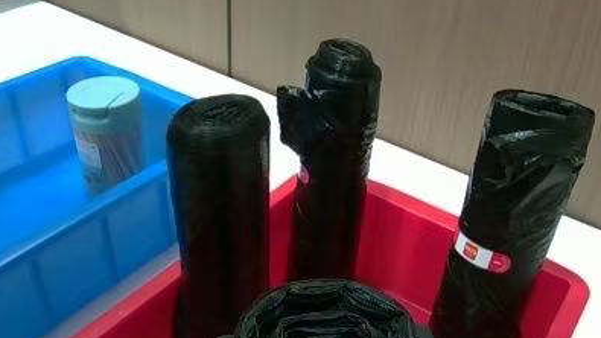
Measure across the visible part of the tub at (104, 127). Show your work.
Physical size ≈ 4.6 cm
Edge pixels: (74, 139), (140, 126)
Size in pixels = √((140 − 74)² + (139 − 126)²) = 67 px
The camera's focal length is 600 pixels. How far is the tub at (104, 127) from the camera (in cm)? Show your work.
Depth = focal length × physical size ÷ size in pixels = 600 × 4.6 ÷ 67 = 41.2 cm
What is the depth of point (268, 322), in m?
0.148
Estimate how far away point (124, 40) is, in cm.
70.1
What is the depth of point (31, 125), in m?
0.470
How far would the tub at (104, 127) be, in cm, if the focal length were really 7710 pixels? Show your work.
Depth = focal length × physical size ÷ size in pixels = 7710 × 4.6 ÷ 67 = 529.3 cm
